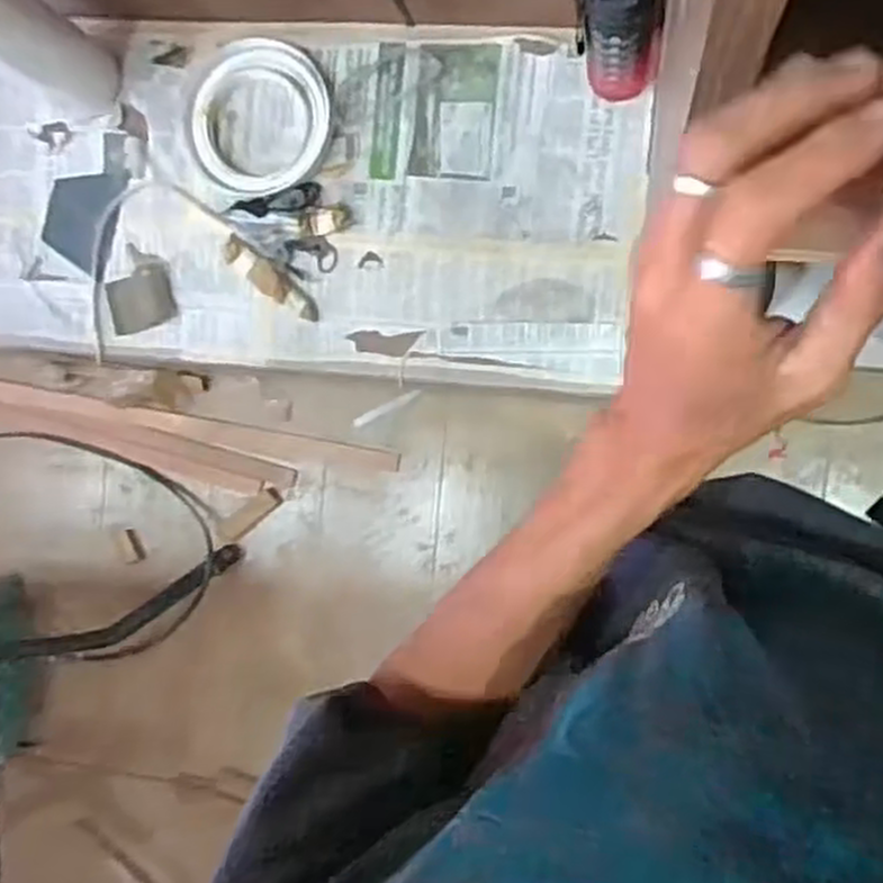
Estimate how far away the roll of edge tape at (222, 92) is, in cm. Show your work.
Edges: (259, 37), (259, 197)
True size: about 19.3 cm
Size in pixels = 197 - 37 = 160 px
Focal length: about 890 px
Distance from the camera = focal length * true size / size in pixels = 890 * 19.3 / 160 = 107.4 cm
